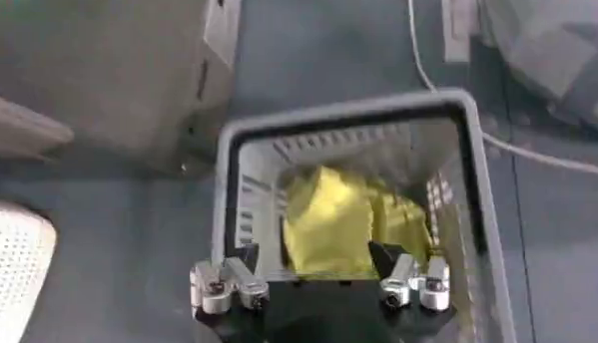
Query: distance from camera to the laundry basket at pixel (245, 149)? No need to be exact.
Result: 0.44 m
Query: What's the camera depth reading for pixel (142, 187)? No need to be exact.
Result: 0.71 m
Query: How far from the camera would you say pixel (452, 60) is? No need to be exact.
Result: 0.60 m
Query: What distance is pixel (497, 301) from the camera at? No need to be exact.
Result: 0.29 m
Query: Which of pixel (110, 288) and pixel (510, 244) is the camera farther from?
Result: pixel (110, 288)
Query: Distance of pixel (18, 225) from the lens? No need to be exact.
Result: 0.64 m
